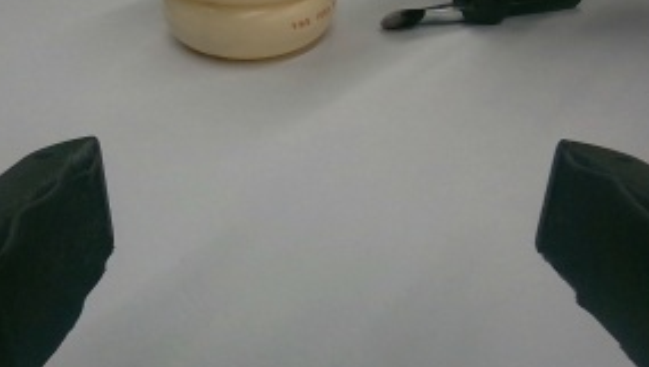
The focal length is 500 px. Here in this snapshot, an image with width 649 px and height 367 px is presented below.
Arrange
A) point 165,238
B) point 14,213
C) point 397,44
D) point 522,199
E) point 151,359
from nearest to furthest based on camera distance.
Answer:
1. point 14,213
2. point 151,359
3. point 165,238
4. point 522,199
5. point 397,44

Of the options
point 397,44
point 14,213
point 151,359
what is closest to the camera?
point 14,213

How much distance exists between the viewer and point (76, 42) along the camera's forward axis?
0.962 feet

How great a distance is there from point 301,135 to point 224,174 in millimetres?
43

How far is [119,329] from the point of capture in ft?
0.50

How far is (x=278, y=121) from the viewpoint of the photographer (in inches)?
9.40

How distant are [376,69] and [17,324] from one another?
0.24m

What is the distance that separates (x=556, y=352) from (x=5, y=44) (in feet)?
1.08

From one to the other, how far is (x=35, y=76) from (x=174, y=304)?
180mm

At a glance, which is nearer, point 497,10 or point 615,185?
point 615,185

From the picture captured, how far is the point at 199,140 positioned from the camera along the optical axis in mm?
226

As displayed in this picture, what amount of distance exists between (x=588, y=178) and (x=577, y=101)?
200 mm

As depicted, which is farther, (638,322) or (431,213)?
(431,213)

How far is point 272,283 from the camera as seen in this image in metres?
0.17

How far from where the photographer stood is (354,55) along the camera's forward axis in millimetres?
288

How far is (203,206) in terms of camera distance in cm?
19.5

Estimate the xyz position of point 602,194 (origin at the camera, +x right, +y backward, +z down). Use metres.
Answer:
(0.044, -0.081, 0.002)

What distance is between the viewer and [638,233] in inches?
2.98

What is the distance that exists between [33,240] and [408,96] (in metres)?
0.21

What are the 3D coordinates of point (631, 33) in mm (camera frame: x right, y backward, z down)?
(191, -320, -94)

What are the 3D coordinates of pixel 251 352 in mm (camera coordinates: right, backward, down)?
(-23, -151, 52)

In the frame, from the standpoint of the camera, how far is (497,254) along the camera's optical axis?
18.4 centimetres

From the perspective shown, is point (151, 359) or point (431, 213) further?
point (431, 213)
